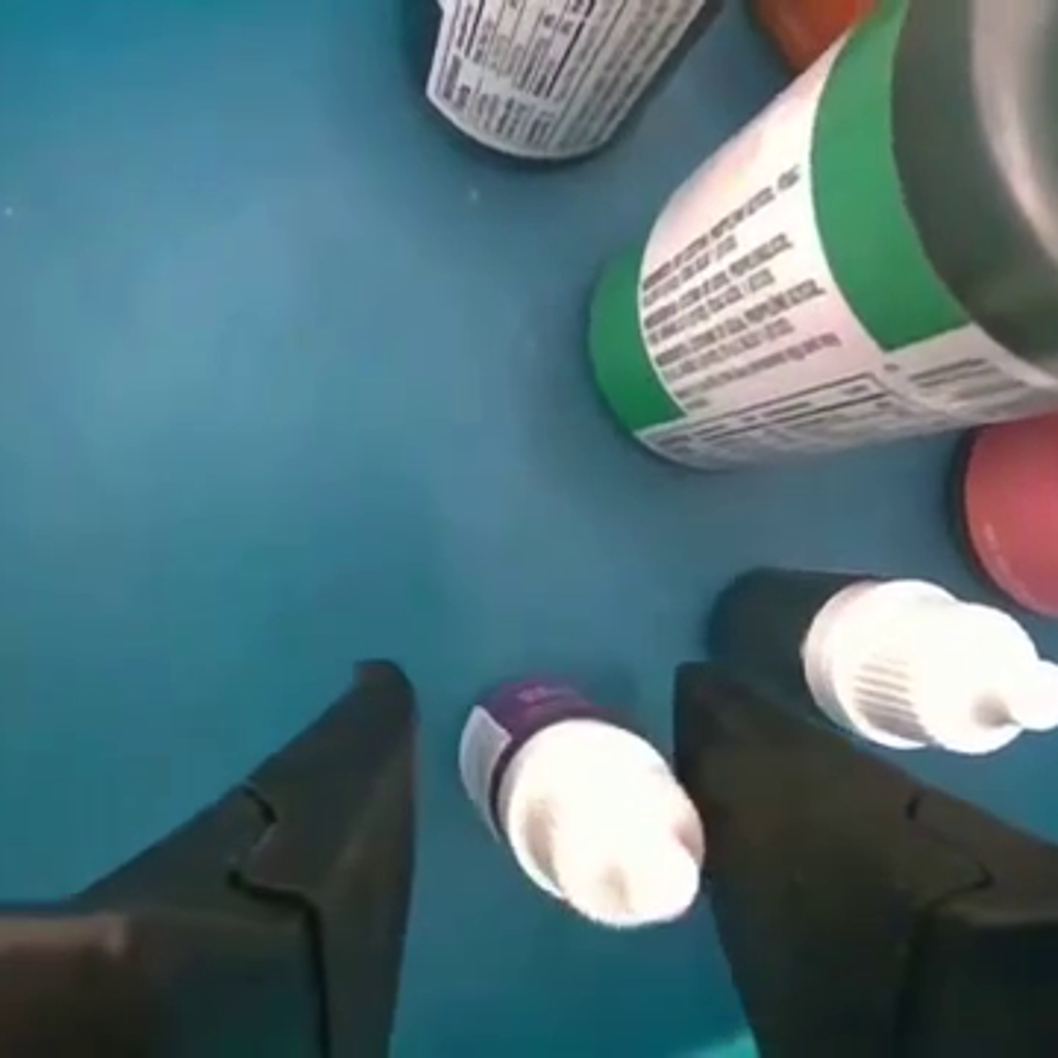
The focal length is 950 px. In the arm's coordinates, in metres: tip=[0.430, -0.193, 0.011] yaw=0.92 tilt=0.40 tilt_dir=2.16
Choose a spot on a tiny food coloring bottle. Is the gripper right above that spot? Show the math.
Tiny food coloring bottle: pixel (577, 806)
Spot straight below the gripper: (547, 695)
Gap right in the picture ≈ -0.002 m
Gap up in the picture ≈ -0.007 m
Picture right, in the arm's axes = (cos(yaw), sin(yaw)) = (cos(0.92), sin(0.92)) = (0.606, 0.796)
Picture up, in the arm's axes = (-sin(yaw), cos(yaw)) = (-0.796, 0.606)
Move = gap right × picture right + gap up × picture up = -0.002 × (0.606, 0.796) + (-0.007) × (-0.796, 0.606) = (0.004, -0.006) m
Target = tip + move = (0.430, -0.193) + (0.004, -0.006) = (0.434, -0.199) m
Length of the move = √(0.004² + (-0.006)²) = 0.007 m
Lined up (within 0.02 m)? 0.007 < 0.02, so yes
